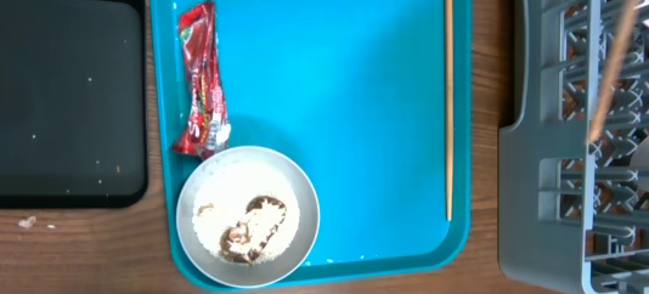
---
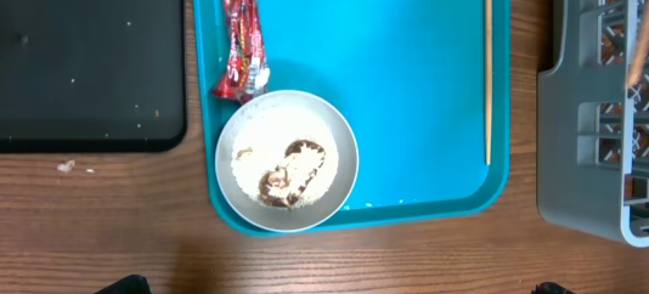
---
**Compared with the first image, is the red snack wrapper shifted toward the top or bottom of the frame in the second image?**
Top

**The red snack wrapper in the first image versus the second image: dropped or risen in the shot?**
Dropped

